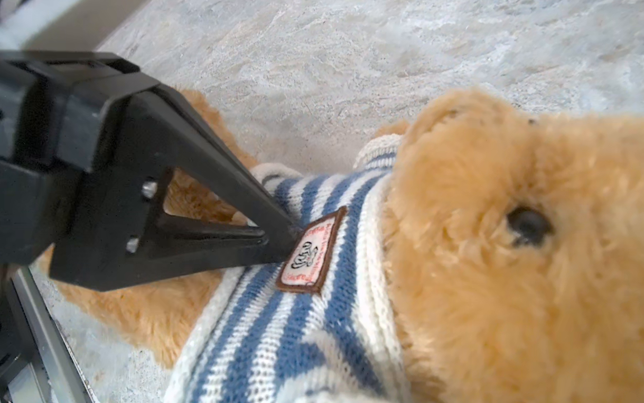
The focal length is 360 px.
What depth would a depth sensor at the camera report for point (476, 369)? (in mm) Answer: 80 millimetres.
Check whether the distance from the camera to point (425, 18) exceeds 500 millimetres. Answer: Nope.
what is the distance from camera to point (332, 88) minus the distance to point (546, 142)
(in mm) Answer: 214 millimetres.
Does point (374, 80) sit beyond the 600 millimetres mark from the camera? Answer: Nope.
